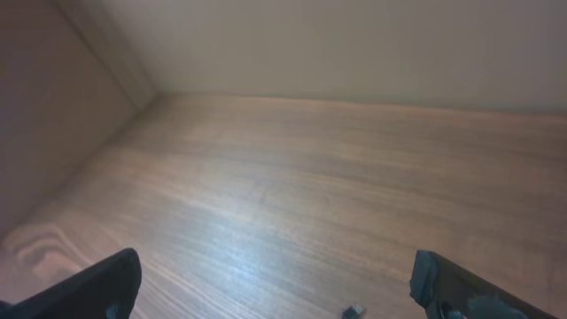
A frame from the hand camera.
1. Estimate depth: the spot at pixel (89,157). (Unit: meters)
approximately 0.912 meters
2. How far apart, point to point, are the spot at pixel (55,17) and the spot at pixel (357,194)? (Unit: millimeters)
approximately 930 millimeters
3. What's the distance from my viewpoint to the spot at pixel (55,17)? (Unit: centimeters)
approximately 79.0 centimeters
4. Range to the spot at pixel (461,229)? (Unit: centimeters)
approximately 43.2 centimeters
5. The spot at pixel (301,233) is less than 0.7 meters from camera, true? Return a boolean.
true
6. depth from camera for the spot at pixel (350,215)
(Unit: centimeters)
approximately 50.3 centimeters
